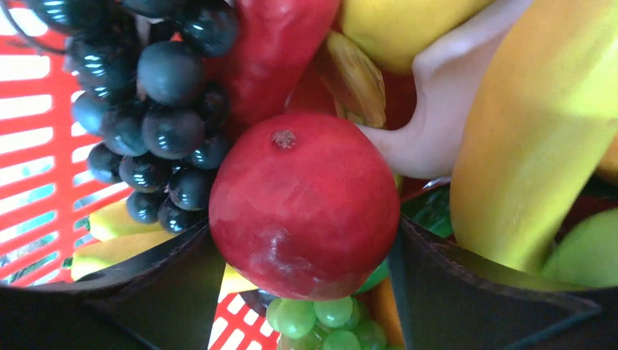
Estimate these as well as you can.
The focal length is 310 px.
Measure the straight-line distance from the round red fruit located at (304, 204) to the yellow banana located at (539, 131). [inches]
approximately 2.6 in
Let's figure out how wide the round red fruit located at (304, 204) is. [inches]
approximately 2.6 in
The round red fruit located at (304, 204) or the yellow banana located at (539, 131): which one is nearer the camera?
the yellow banana
